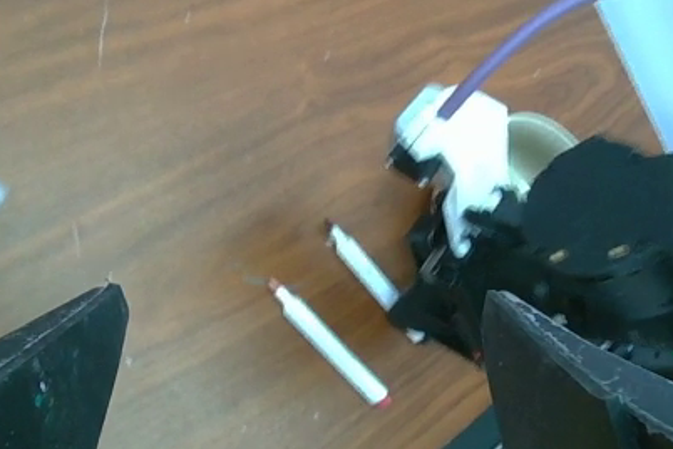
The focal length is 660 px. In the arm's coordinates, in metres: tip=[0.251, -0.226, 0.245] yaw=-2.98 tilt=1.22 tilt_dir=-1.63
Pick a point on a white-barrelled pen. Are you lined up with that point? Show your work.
White-barrelled pen: pixel (298, 315)
Spot straight below the gripper: (84, 362)
Offset right in the image: about 0.124 m
Offset up in the image: about 0.033 m
Image right, in the arm's axes = (cos(yaw), sin(yaw)) = (cos(-2.98), sin(-2.98)) = (-0.987, -0.161)
Image up, in the arm's axes = (-sin(yaw), cos(yaw)) = (0.161, -0.987)
Move = offset right * image right + offset up * image up = 0.124 * (-0.987, -0.161) + 0.033 * (0.161, -0.987) = (-0.117, -0.053) m
Goal = tip + move = (0.251, -0.226) + (-0.117, -0.053) = (0.134, -0.279) m
Distance to move = sqrt((-0.117)^2 + (-0.053)^2) = 0.128 m
Lined up (within 0.02 m)? 0.128 >= 0.02, so no
